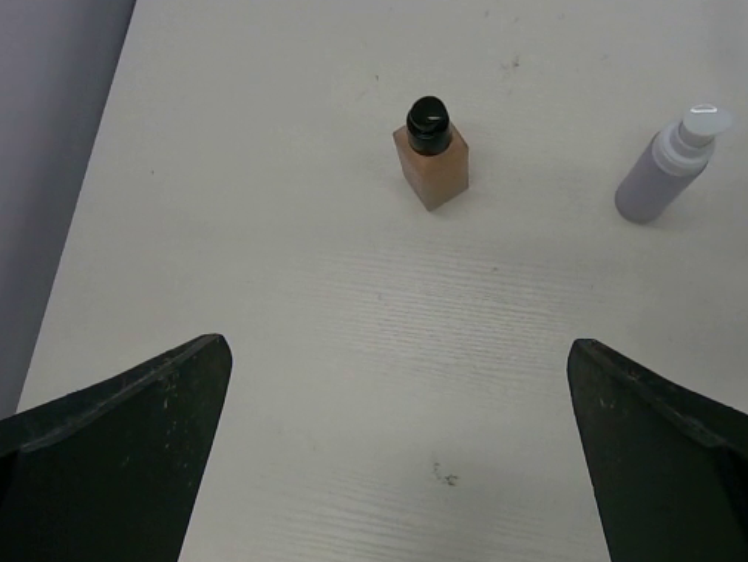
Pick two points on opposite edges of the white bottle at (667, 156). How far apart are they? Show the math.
Physical span ≈ 3.0 cm
Endpoints: (651, 140), (692, 181)
Span in pixels = √((692 − 651)² + (181 − 140)²) = 58 px
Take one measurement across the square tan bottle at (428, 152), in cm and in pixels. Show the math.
Physical span ≈ 3.7 cm
Endpoints: (402, 168), (459, 134)
Span in pixels = √((459 − 402)² + (168 − 134)²) = 66 px
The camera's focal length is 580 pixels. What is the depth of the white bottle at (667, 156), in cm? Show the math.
Depth = focal length × physical span / span in pixels = 580 × 3.0 / 58 = 30.0 cm
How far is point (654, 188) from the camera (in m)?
0.313
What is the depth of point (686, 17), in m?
0.388
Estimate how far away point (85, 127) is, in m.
0.431
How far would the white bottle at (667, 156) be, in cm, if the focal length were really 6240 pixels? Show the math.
Depth = focal length × physical span / span in pixels = 6240 × 3.0 / 58 = 322.8 cm
